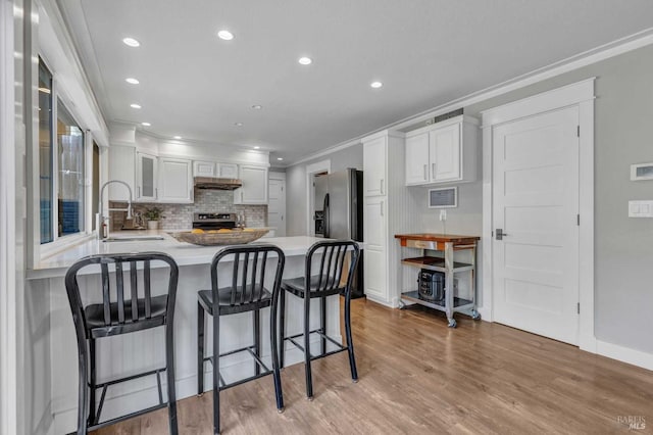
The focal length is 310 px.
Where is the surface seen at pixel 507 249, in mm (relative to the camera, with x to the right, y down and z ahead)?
(1851, 328, 3182)

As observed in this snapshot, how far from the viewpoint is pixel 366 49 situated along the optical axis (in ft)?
8.07

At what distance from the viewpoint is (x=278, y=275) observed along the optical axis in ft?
5.91

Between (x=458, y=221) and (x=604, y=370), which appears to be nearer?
(x=604, y=370)

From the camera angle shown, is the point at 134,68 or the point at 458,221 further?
the point at 458,221

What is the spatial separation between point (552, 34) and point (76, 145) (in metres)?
4.33

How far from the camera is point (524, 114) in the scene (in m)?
3.00

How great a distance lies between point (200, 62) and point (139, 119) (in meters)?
2.22

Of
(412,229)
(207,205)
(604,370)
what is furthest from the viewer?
(207,205)

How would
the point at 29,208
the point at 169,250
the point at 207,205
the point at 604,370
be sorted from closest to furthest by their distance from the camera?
the point at 29,208 < the point at 169,250 < the point at 604,370 < the point at 207,205

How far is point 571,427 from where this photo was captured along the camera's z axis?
166 centimetres

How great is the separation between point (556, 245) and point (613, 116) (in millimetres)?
1122

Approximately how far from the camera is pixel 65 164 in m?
2.65

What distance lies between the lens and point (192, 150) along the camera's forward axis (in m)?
5.46

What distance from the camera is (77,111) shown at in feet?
10.0

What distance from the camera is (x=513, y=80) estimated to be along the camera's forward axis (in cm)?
300

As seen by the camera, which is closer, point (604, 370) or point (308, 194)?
point (604, 370)

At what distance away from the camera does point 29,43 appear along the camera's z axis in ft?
4.57

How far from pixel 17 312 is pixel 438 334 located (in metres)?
2.99

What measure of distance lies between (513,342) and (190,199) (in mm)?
5030

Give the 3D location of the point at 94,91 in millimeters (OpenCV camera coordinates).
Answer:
(-2430, -1319, 3260)

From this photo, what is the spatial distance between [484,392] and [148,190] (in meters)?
5.18

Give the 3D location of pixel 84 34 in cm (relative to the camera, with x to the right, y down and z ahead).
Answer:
(-174, -131, 223)
